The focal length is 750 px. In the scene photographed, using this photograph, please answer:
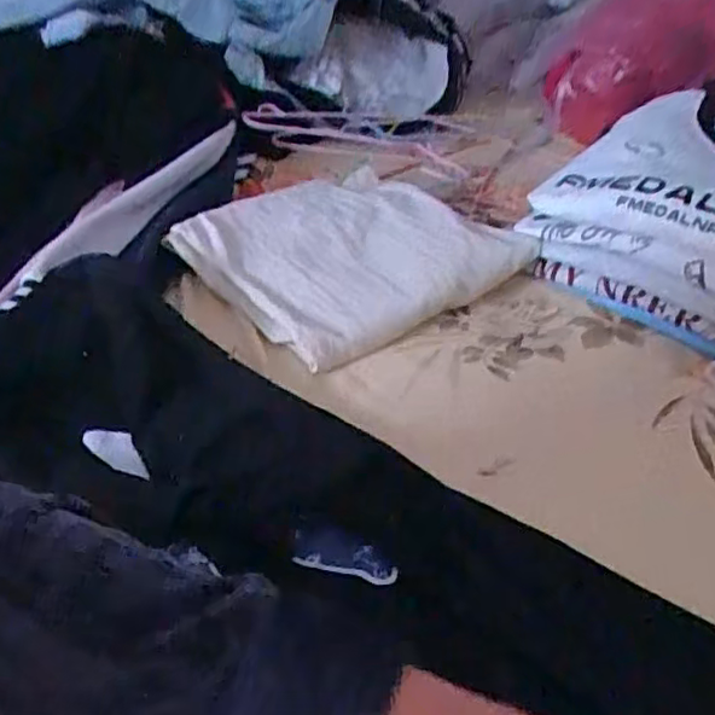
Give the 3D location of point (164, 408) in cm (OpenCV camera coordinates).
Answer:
(-14.8, 3.9, 57.7)

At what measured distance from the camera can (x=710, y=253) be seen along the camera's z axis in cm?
63.9

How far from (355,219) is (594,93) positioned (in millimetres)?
488

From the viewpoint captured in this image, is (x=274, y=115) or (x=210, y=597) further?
(x=274, y=115)

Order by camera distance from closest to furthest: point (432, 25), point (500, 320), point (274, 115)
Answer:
point (500, 320) < point (274, 115) < point (432, 25)

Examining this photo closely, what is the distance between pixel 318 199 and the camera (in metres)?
0.85

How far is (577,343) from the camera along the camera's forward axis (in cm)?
70.1

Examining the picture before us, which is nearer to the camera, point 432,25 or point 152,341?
point 152,341

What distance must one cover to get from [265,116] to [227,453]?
0.60 metres

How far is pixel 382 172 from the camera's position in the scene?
1038mm

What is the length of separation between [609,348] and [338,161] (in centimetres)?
50.7

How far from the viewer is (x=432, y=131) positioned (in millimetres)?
1210

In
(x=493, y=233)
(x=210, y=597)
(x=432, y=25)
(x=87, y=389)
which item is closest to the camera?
(x=210, y=597)

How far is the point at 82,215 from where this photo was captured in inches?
31.85

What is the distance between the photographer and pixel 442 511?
0.49m

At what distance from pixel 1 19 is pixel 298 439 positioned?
1298mm

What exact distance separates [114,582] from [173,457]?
270 millimetres

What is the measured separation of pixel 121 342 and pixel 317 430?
0.19 meters

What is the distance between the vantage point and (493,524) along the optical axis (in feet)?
1.60

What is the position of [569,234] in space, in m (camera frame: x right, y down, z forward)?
(0.212, -0.123, 0.752)

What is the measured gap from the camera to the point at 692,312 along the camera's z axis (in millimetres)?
674

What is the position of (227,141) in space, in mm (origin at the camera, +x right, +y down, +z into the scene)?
(-180, -299, 1041)

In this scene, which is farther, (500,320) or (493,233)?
(493,233)
